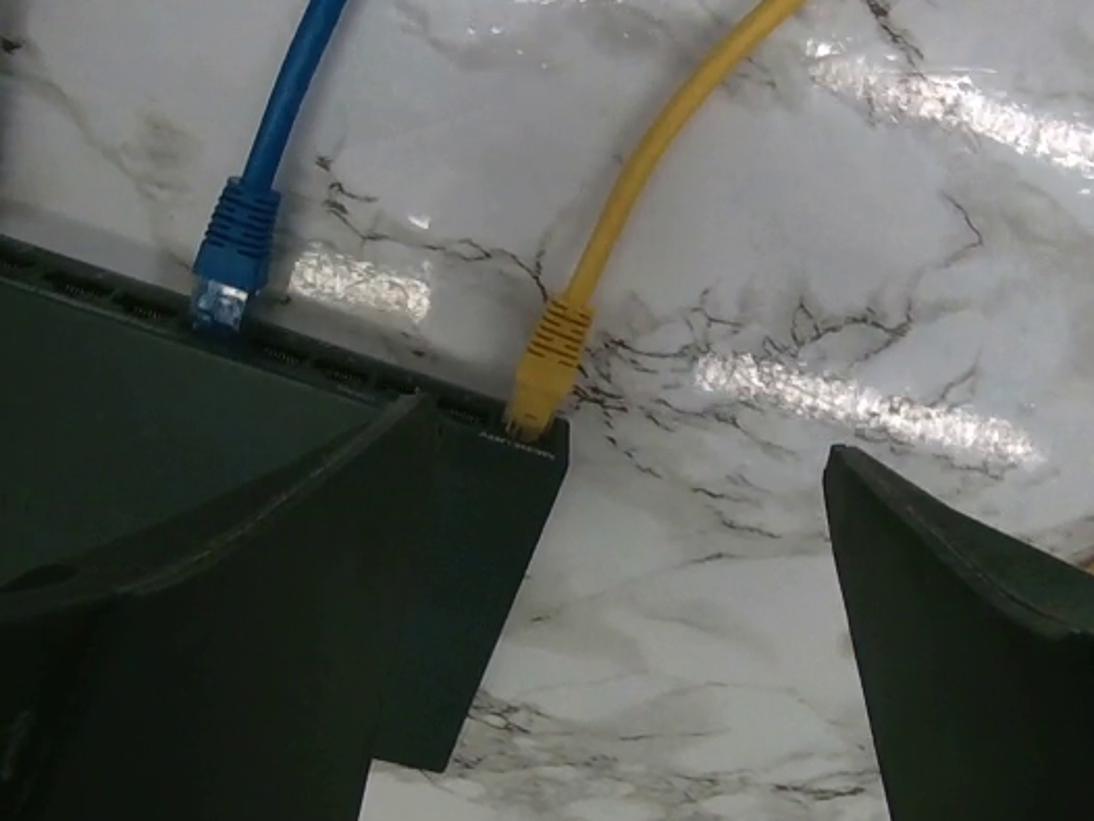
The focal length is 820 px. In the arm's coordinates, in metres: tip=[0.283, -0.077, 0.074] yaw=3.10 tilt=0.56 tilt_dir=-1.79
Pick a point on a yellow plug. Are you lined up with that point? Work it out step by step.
Yellow plug: pixel (550, 368)
Where the gripper would land: (603, 361)
Gap right in the image ~ -0.013 m
Gap up in the image ~ 0.004 m
Image right, in the arm's axes = (cos(yaw), sin(yaw)) = (cos(3.10), sin(3.10)) = (-0.999, 0.042)
Image up, in the arm's axes = (-sin(yaw), cos(yaw)) = (-0.042, -0.999)
Move = gap right * image right + gap up * image up = -0.013 * (-0.999, 0.042) + 0.004 * (-0.042, -0.999) = (0.013, -0.005) m
New position = tip + move = (0.283, -0.077) + (0.013, -0.005) = (0.296, -0.082) m
Length of the move = sqrt(0.013**2 + (-0.005)**2) = 0.014 m
Lined up (within 0.02 m)? 0.014 < 0.02, so yes
